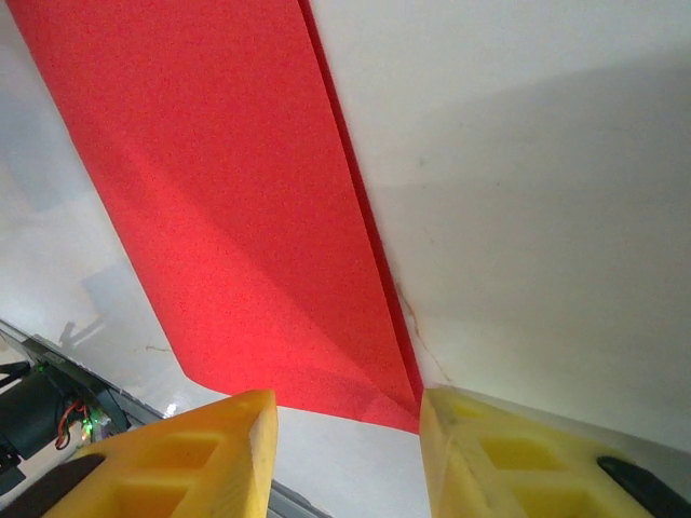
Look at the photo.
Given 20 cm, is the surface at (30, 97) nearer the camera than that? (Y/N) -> Y.
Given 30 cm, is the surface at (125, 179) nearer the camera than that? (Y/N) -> Y.
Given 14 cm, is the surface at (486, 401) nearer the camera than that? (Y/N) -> Y.
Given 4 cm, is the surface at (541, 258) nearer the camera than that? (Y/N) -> N.
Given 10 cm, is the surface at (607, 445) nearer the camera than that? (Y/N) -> Y.
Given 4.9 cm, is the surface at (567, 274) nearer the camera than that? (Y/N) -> N.
